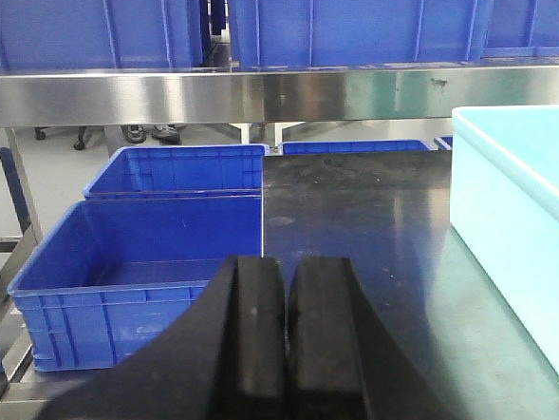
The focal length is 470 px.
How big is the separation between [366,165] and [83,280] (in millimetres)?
687

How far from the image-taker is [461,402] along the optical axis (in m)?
0.263

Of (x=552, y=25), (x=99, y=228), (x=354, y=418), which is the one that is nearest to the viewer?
(x=354, y=418)

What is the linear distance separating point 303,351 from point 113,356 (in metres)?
0.816

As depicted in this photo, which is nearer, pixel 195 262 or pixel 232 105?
pixel 232 105

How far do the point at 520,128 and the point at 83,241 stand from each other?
862 mm

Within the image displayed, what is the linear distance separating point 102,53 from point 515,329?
20.07 inches

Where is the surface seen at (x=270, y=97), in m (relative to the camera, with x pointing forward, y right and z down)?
(0.537, -0.011, -0.131)

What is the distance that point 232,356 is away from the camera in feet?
0.274

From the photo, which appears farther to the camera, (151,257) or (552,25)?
(151,257)

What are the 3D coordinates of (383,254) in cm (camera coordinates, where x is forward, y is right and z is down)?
(38.1, 8.4, 3.5)

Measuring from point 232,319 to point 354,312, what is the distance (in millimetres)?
23

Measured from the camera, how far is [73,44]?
54.4 cm

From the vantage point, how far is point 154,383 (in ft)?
0.216

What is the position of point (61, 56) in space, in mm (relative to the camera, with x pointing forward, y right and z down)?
(550, -260, -183)

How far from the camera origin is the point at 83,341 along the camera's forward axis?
30.18 inches

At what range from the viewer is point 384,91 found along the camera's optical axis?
54.1cm

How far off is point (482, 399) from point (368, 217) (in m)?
0.198

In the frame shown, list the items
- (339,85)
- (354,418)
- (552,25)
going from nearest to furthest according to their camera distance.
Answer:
(354,418), (339,85), (552,25)

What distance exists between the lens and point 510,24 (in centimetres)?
60.4

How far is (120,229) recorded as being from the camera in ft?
3.344

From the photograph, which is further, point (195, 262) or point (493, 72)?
point (195, 262)

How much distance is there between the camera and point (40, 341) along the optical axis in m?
0.741
